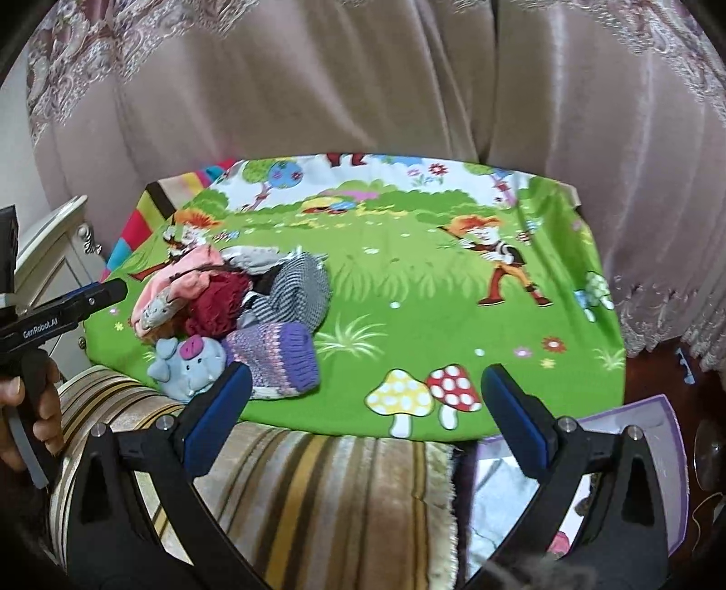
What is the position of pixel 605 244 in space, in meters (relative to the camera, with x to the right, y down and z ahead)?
(0.665, -0.105, 0.562)

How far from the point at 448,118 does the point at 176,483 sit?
2.297 feet

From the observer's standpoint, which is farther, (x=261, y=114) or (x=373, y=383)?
(x=261, y=114)

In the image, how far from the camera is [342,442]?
0.204m

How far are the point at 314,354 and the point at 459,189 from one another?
525 mm

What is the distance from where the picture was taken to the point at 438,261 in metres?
0.414

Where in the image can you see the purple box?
[654, 436]

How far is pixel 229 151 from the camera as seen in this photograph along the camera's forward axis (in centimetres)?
65.3

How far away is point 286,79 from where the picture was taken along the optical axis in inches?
19.04

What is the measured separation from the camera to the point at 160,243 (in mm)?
455

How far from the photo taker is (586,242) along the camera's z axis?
330 mm

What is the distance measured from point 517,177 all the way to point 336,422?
631 mm

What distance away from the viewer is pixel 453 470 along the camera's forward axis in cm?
20.8

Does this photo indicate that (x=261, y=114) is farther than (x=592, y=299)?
Yes

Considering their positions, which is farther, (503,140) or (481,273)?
(503,140)

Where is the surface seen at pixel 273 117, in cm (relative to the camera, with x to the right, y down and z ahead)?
(-22.5, -39.8, 56.7)

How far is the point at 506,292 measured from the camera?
0.359 m

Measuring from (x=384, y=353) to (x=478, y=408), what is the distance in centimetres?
11.7
